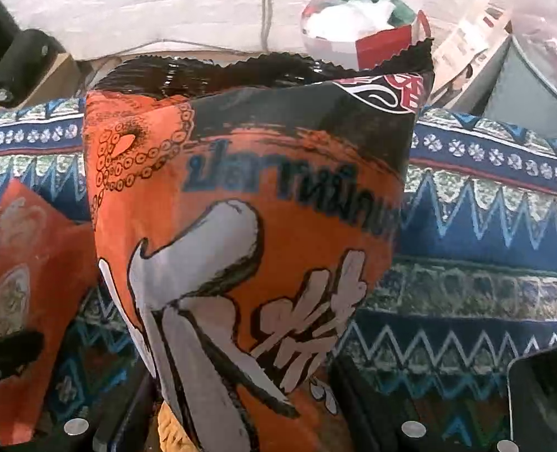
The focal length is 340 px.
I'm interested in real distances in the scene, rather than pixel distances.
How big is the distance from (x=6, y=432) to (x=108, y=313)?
3.90 inches

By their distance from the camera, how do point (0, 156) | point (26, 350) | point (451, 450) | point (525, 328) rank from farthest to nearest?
1. point (0, 156)
2. point (525, 328)
3. point (26, 350)
4. point (451, 450)

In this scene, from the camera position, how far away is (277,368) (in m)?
0.065

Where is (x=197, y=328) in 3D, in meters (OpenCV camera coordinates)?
(-0.014, 0.018, 0.058)

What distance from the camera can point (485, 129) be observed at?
0.576ft

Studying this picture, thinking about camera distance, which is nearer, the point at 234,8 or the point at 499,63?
the point at 499,63

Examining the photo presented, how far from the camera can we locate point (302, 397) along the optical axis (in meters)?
0.071

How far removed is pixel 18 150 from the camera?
7.99 inches

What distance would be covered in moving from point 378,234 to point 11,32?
1.112 m

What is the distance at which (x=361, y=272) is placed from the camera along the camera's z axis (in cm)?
7.2

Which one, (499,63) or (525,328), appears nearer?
(525,328)

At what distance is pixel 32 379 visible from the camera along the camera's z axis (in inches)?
5.38

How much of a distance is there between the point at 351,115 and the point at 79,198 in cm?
18.9

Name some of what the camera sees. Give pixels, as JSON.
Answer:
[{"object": "grey bin", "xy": [553, 101]}]

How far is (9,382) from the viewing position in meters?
0.128

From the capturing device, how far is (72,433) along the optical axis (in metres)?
0.059

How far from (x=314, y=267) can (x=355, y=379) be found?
0.045 metres

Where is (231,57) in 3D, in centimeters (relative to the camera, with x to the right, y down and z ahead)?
(-10.6, -41.9, 76.9)
